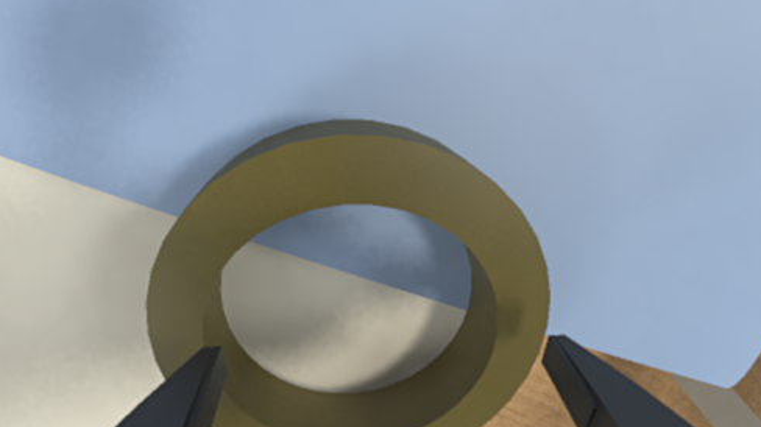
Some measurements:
Measure how far the roll of tape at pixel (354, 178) sits above or below the gripper's centerline in the wrist view. Roughly is fine.
4cm up relative to the gripper axis.

What depth would a depth sensor at the camera report for the roll of tape? Roughly is fine.
About 9cm from the camera.

Determine whether the gripper is lined up with pixel (540, 41) to a tolerance of 5cm.
No.

In gripper terms, how much left/right and up/down until the tool tip points at pixel (97, 198)? Roughly is fine.
Approximately 8cm to the left and 3cm up.

Distance the end effector must still advance to come level with pixel (97, 198)? Roughly is fine.
About 3cm, forward only.

